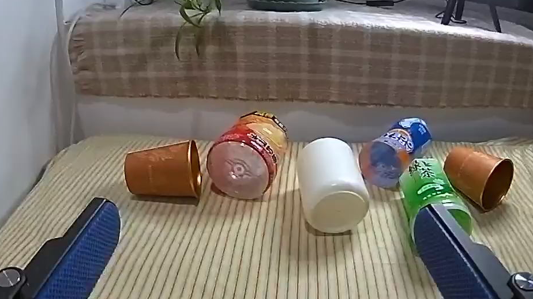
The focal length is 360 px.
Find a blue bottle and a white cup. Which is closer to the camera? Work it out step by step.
Blue bottle: at (384, 158), depth ≈ 42.1 cm
White cup: at (333, 192), depth ≈ 33.0 cm
Compare the depths: 33.0 < 42.1
Closer: white cup
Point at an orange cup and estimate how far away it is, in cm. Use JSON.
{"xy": [477, 174], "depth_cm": 36.9}
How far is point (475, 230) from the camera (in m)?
0.339
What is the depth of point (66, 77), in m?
0.538
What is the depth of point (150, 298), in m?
0.265
